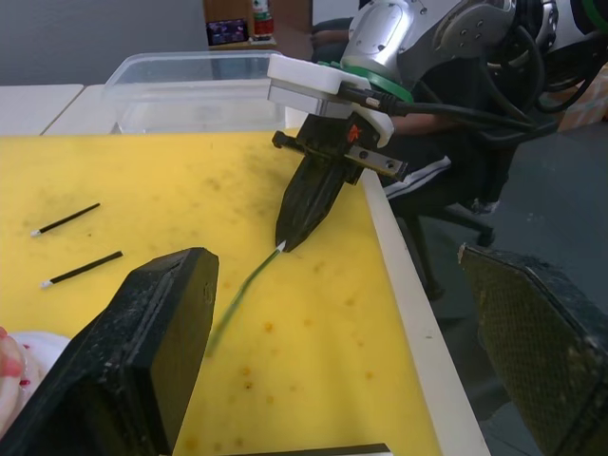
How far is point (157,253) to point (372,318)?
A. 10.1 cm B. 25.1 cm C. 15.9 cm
C.
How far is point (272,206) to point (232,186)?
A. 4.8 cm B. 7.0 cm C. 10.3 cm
A.
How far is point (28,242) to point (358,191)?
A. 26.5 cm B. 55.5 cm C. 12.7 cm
A.
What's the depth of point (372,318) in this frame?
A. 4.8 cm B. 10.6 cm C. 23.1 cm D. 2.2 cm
C.
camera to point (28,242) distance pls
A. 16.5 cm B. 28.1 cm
B.
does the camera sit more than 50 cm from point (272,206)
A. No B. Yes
A.
